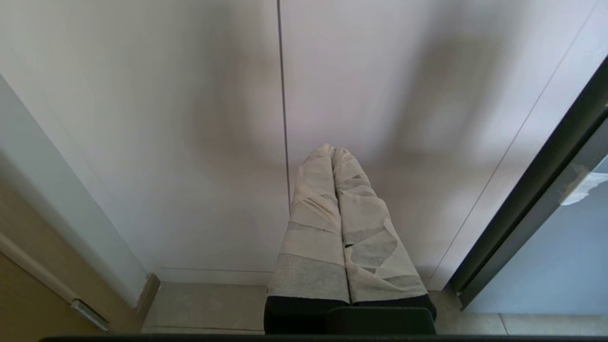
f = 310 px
Input: What is the depth value of the spot at pixel (93, 122)?
Output: 0.584 meters.
Input: Can you tell me whether the spot at pixel (482, 112) or the spot at pixel (95, 42) is closer to the camera?
Output: The spot at pixel (95, 42).
Input: Would you say the spot at pixel (475, 326) or the spot at pixel (460, 86) is farther from the camera?
Output: The spot at pixel (475, 326).
Input: depth of the spot at pixel (345, 64)
Output: 0.511 meters.
Input: Measure the spot at pixel (475, 326) to the spot at pixel (460, 86), straight line.
Output: 0.895 meters.
Input: What's the distance to the spot at pixel (97, 80) from the camera position?
Output: 0.524 meters.
